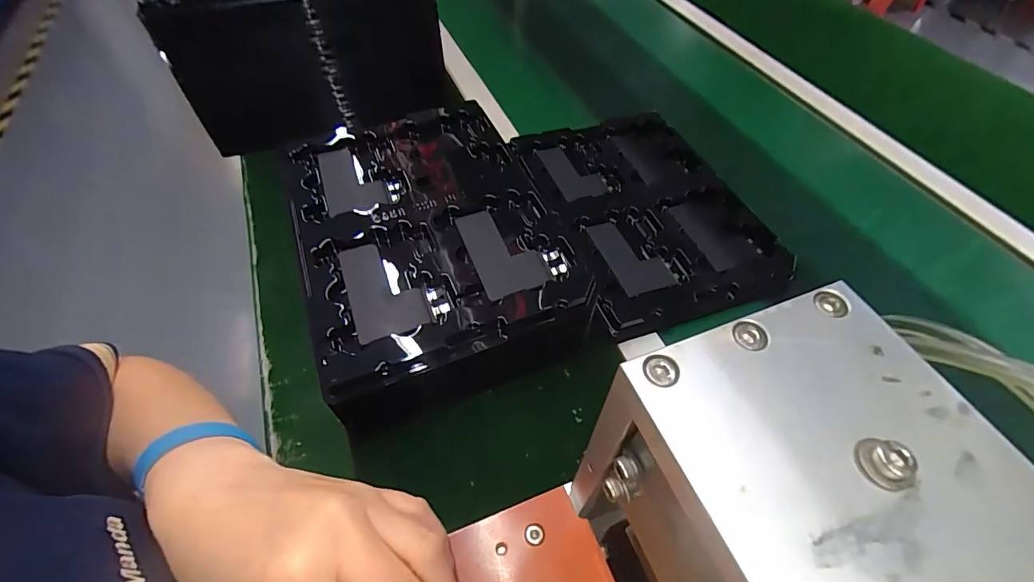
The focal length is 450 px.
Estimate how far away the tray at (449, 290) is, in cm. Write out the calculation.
Opposite edges: (305, 309), (579, 233)
Real span: about 26.0 cm
Span in pixels = sqrt((579 - 305)^2 + (309 - 233)^2) = 284 px
Distance from the camera = focal length * real span / span in pixels = 450 * 26.0 / 284 = 41.2 cm
